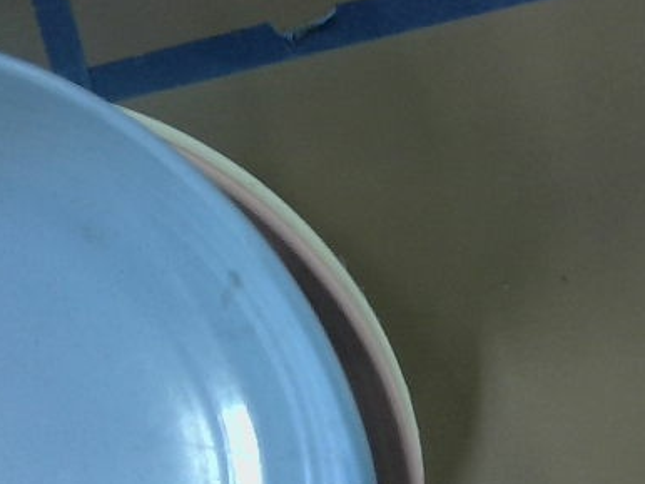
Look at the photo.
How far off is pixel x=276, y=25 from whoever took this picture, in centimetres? 19.2 centimeters
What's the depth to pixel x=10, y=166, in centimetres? 17.8 centimeters
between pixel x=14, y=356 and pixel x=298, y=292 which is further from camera pixel x=14, y=356
